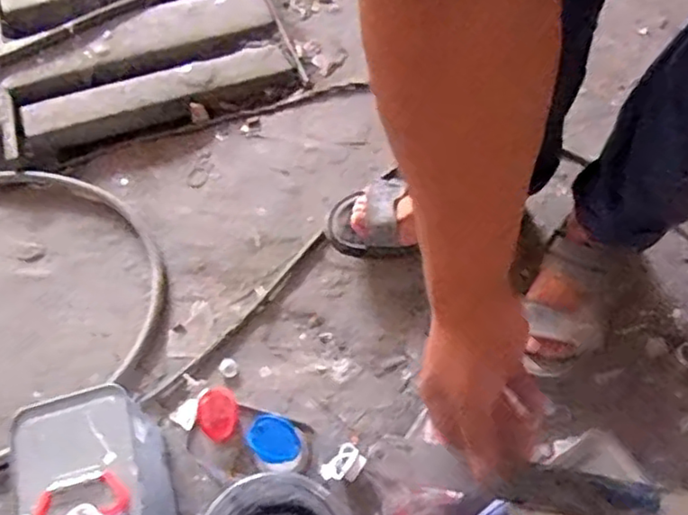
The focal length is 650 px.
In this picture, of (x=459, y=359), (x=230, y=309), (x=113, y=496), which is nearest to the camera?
(x=459, y=359)

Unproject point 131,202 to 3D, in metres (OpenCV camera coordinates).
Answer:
(-0.300, -0.078, 0.920)

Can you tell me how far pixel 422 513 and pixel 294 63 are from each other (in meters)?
0.686

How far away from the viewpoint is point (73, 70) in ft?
3.256

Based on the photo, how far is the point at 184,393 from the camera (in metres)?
0.774

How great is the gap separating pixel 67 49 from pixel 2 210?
0.948 feet

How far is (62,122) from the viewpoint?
0.954 metres

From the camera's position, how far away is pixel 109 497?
0.578m

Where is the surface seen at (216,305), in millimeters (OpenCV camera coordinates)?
(-164, 62, 836)

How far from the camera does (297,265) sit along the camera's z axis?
86.1 cm

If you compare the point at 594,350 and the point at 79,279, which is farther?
the point at 79,279

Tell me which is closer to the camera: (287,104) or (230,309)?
(230,309)

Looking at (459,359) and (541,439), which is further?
(541,439)

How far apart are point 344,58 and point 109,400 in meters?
0.648

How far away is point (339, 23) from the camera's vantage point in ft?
3.500

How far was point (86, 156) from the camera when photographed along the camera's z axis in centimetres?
95.2

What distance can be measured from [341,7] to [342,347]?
601mm

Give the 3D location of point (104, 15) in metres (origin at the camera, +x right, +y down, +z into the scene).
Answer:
(-0.382, -0.387, 1.040)

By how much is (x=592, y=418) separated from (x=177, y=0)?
896 mm

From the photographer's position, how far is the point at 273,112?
98.7 centimetres

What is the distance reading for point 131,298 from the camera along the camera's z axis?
854 millimetres

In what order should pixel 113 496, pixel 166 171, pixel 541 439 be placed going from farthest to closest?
pixel 166 171 > pixel 541 439 > pixel 113 496

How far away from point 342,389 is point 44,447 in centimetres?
32.8
